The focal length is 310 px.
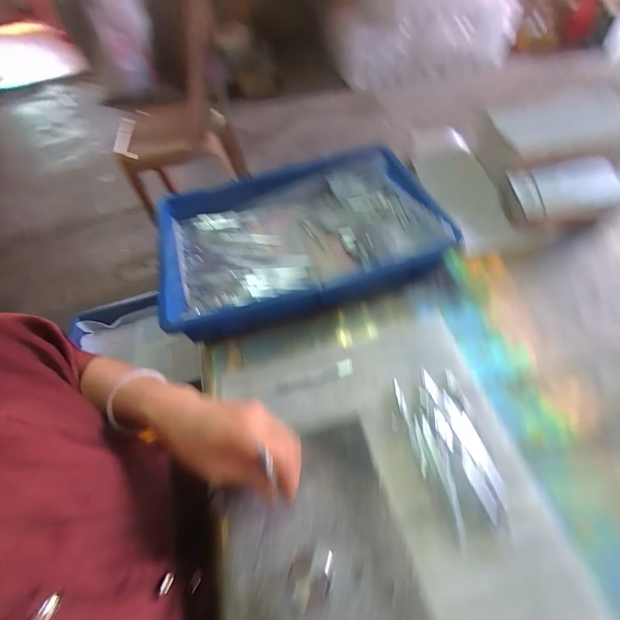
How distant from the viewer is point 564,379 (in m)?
0.391

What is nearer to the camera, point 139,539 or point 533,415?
point 139,539

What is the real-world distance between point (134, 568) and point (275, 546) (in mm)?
113

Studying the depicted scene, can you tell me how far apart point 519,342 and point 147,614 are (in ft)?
1.578

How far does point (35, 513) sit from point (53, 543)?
22mm

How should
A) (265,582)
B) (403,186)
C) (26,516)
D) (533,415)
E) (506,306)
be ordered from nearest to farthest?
(26,516)
(265,582)
(533,415)
(506,306)
(403,186)

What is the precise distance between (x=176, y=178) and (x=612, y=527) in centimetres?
146.5

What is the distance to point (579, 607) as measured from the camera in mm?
267

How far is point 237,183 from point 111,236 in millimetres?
1337

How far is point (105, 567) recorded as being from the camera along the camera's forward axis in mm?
213

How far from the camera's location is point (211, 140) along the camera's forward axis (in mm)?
1182

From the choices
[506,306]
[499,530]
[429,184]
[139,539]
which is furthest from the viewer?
[429,184]

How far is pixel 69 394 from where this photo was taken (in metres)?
0.275

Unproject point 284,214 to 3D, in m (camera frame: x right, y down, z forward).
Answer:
(-0.049, -0.184, 0.601)

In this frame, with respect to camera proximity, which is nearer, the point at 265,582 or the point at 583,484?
the point at 265,582

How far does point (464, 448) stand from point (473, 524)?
0.071 meters

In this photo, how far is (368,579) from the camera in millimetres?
261

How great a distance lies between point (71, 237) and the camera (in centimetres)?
164.7

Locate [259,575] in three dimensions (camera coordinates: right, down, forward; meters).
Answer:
(-0.043, 0.228, 0.267)

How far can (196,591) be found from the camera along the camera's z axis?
310mm

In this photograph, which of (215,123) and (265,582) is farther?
(215,123)

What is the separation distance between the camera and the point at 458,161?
655 millimetres

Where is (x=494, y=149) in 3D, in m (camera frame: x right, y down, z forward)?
(0.394, -0.342, 0.664)
